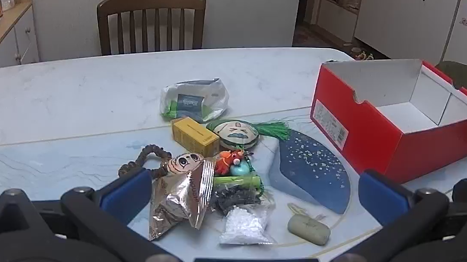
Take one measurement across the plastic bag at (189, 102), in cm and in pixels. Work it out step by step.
Physical size ≈ 11.6 cm
Edges: (160, 105), (228, 98)
Size in the image = sqrt((228 - 160)^2 + (105 - 98)^2) = 68 px
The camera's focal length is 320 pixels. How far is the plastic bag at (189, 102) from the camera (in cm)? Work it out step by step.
Distance = focal length * physical size / size in the image = 320 * 11.6 / 68 = 54.6 cm
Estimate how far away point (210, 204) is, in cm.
37.4
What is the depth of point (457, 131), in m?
0.433
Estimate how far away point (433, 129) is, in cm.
39.5
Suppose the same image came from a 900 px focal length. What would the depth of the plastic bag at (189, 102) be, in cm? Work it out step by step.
Distance = focal length * physical size / size in the image = 900 * 11.6 / 68 = 153.5 cm
